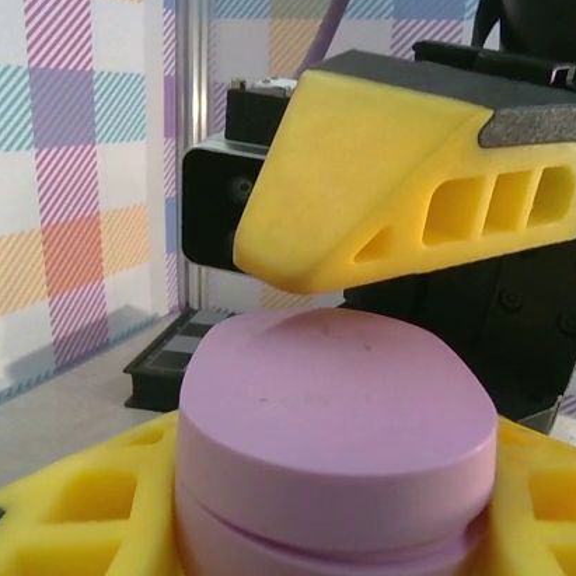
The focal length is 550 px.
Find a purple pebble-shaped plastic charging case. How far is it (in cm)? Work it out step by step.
Position in the image: (332, 421)
Opposite edges: (177, 442), (495, 442)
Size in pixels = 495 - 177 = 318 px
Actual size ≈ 3.4 cm
Distance from the camera = focal length * actual size / size in pixels = 550 * 3.4 / 318 = 5.9 cm
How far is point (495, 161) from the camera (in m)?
0.079
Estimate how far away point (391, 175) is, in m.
0.074
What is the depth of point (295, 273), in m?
0.074
